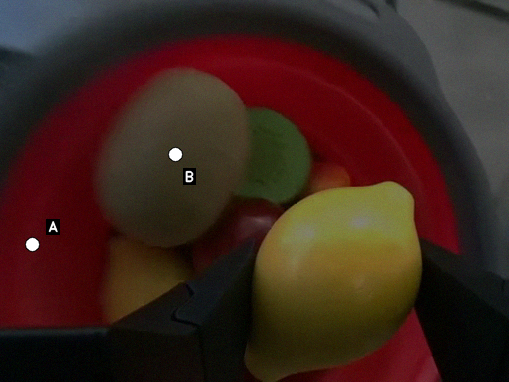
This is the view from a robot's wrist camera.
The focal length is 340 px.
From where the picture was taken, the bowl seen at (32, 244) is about 0.12 meters away.
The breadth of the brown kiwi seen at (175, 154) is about 0.05 meters.
